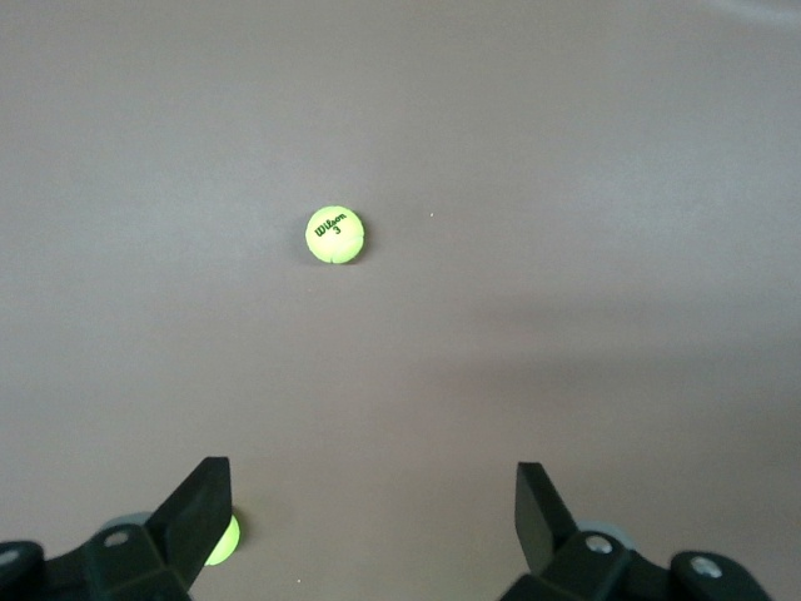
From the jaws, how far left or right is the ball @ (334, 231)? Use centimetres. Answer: left: 7.0 centimetres
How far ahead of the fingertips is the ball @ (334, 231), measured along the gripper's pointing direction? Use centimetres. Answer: 40.4 centimetres
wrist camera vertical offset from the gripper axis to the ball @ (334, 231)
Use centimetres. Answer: up: 11.3 centimetres
